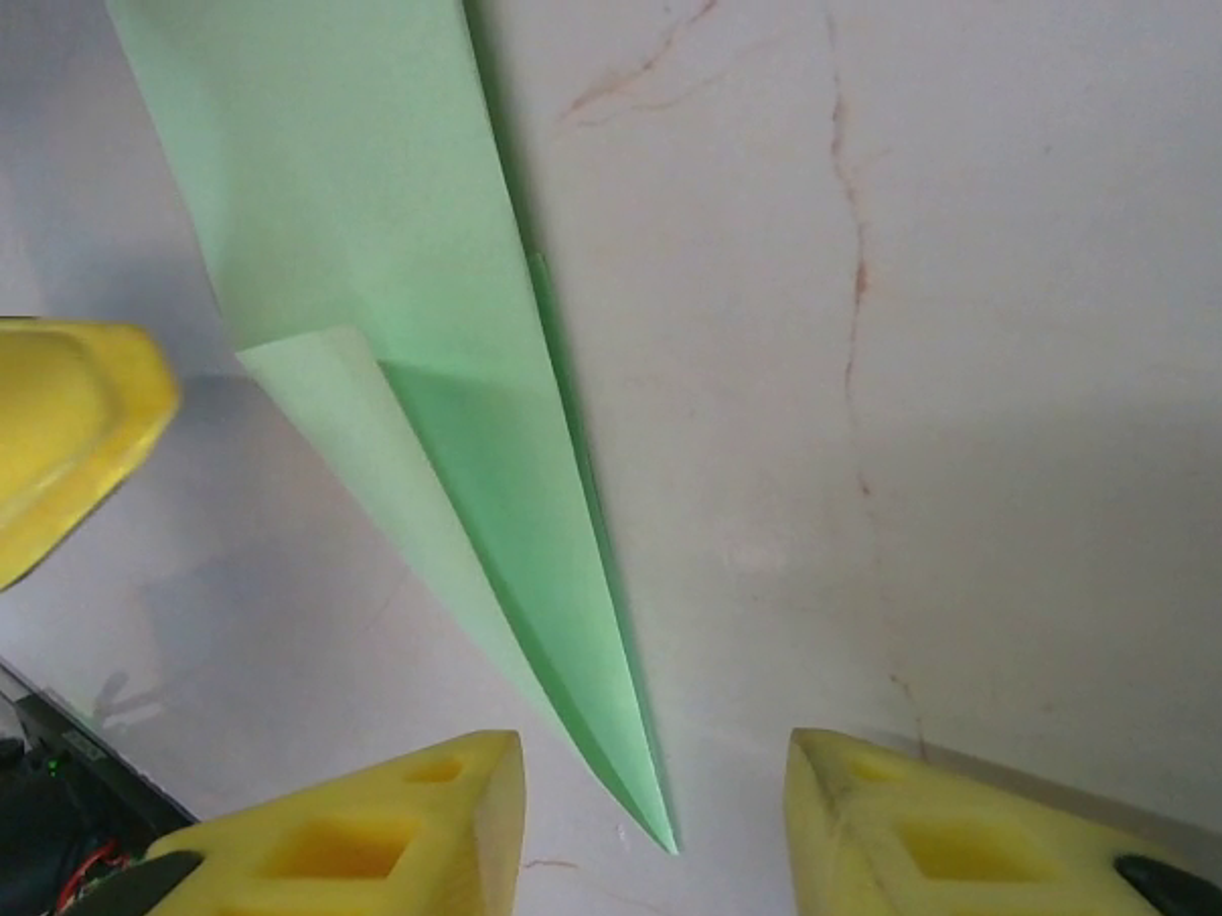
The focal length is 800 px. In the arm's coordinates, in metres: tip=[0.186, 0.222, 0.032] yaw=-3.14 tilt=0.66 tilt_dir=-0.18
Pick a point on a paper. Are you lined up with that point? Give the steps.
Paper: at (327, 136)
Where the gripper would land if lowered vertically: (755, 682)
Error right in the image ≈ -0.087 m
Error up in the image ≈ 0.073 m
Image right, in the arm's axes = (cos(yaw), sin(yaw)) = (cos(-3.14), sin(-3.14)) = (-1.000, -0.002)
Image up, in the arm's axes = (-sin(yaw), cos(yaw)) = (0.002, -1.000)
Move = error right · image right + error up · image up = -0.087 · (-1.000, -0.002) + 0.073 · (0.002, -1.000) = (0.087, -0.073) m
New position = tip + move = (0.186, 0.222) + (0.087, -0.073) = (0.273, 0.149) m
Length of the move = √(0.087² + (-0.073)²) = 0.114 m
Lined up (within 0.02 m)? 0.114 ≥ 0.02, so no
